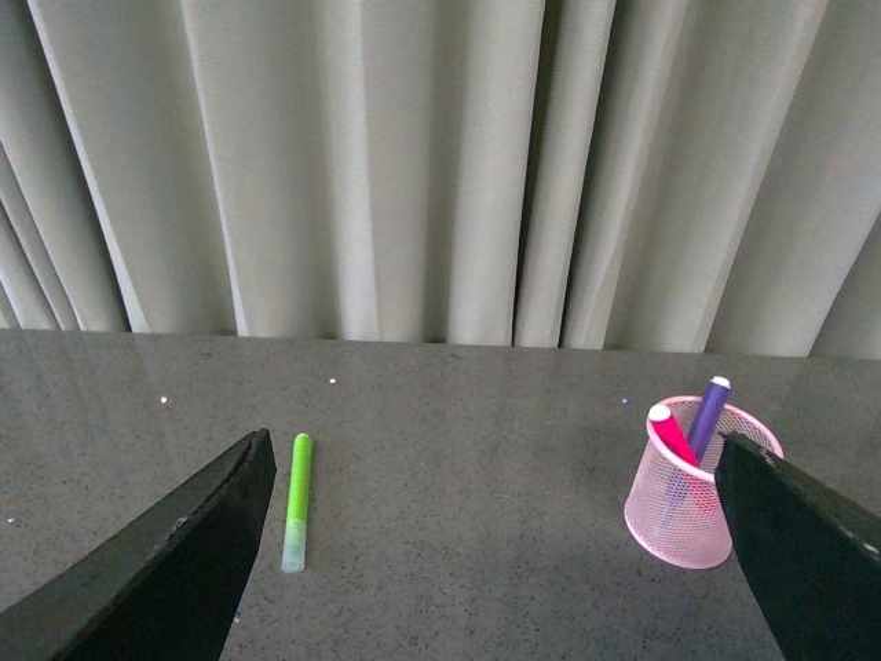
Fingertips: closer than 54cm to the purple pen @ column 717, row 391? yes
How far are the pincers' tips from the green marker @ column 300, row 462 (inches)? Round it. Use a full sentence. The distance from the fingertips to the green marker @ column 300, row 462 is 16in.
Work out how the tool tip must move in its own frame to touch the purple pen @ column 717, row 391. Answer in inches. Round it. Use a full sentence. In the gripper's frame, the offset from the fingertips to the purple pen @ column 717, row 391 is 7in right, 6in down and 9in forward.
